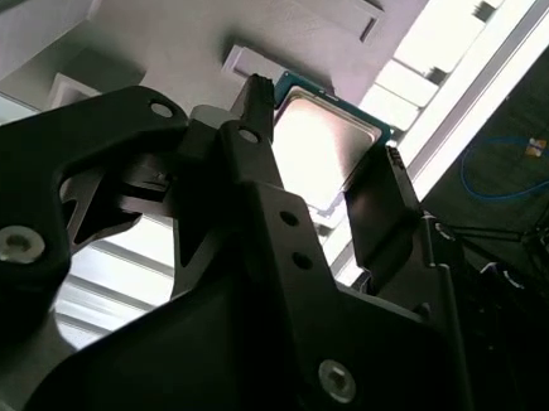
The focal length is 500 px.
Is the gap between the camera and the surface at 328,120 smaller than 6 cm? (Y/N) N
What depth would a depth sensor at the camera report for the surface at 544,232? Depth: 126.6 cm.
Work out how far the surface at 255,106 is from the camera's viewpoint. Somewhere near 12.6 cm.
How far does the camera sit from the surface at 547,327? About 10.3 cm from the camera.
